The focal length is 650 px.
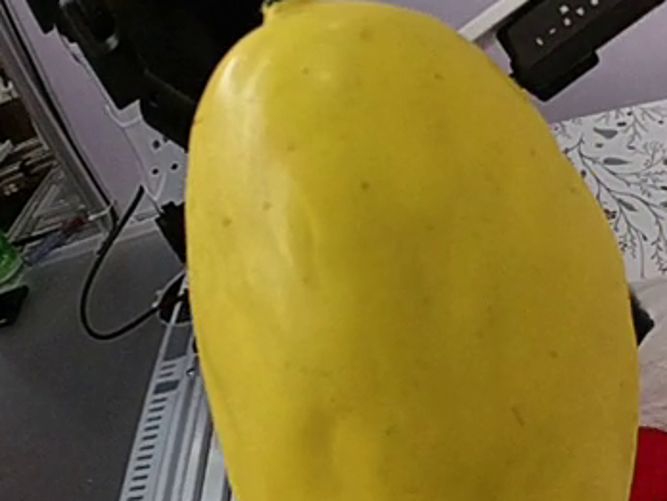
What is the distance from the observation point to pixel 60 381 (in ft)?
2.338

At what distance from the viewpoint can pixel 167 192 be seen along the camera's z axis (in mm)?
589

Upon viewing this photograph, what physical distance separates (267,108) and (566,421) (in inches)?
1.93

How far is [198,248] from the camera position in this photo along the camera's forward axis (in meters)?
0.074

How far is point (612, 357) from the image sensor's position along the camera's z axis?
0.078 meters

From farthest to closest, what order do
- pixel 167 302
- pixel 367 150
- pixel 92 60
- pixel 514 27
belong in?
1. pixel 167 302
2. pixel 92 60
3. pixel 514 27
4. pixel 367 150

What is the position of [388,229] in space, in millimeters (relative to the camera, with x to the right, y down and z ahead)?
(5, -2, 65)

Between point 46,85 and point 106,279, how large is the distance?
0.904 feet

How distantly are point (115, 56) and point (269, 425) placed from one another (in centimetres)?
21.8

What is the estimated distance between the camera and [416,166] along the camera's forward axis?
2.58 inches

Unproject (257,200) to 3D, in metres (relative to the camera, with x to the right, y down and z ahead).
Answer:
(-0.008, -0.005, 0.067)

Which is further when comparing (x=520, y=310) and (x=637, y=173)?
(x=637, y=173)

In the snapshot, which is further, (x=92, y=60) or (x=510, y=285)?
(x=92, y=60)

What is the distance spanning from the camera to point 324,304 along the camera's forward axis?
65mm

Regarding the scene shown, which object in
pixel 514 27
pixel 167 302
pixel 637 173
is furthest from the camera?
pixel 167 302

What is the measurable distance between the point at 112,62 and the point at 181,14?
9.1 centimetres

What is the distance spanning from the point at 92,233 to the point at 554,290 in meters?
0.974

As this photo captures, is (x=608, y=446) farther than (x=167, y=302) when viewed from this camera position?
No

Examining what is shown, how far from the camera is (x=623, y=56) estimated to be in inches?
29.16

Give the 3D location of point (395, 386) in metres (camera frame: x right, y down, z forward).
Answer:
(0.006, 0.014, 0.065)

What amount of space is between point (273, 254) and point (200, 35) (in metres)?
0.133

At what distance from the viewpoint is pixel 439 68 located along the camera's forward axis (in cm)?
6.9

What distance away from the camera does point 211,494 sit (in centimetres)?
51.6
